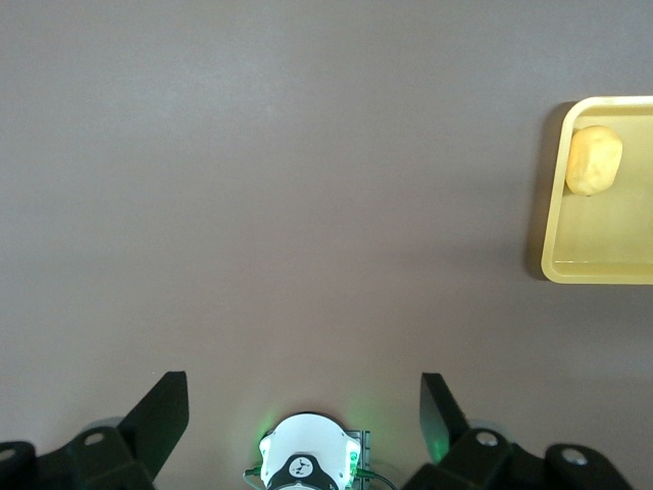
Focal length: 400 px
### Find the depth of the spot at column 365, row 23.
about 0.526 metres

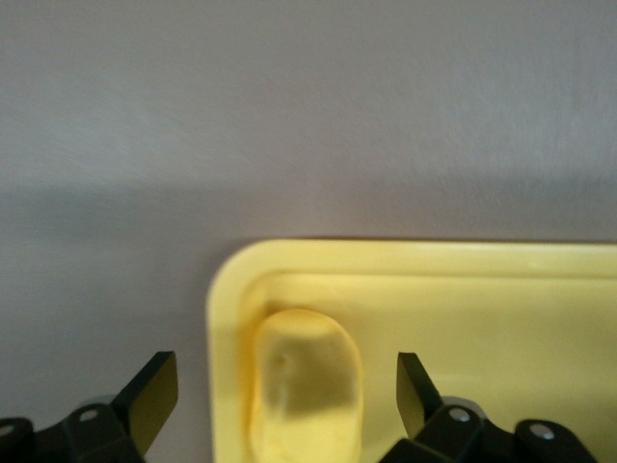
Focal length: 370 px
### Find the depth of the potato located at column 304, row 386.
about 0.188 metres

